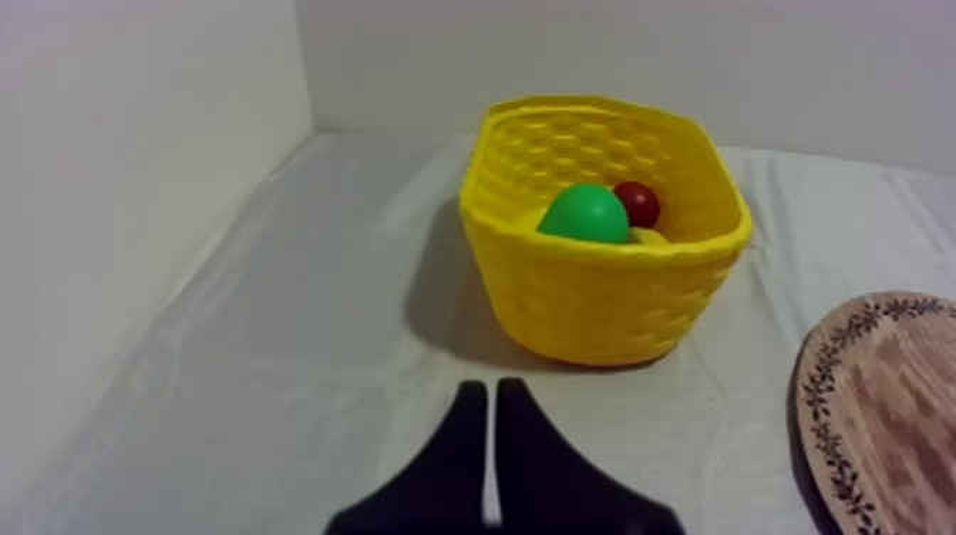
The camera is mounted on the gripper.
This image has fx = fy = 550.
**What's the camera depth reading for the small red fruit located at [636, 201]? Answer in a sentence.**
In camera coordinates, the small red fruit located at [636, 201] has a depth of 46.5 cm.

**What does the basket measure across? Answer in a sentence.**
The estimated width of the basket is 18.2 cm.

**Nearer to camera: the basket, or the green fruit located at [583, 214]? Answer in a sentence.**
For the basket versus the green fruit located at [583, 214], closer to the camera is the basket.

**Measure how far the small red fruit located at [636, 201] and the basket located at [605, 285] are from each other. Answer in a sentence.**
The vector from the small red fruit located at [636, 201] to the basket has a length of 16.6 cm.

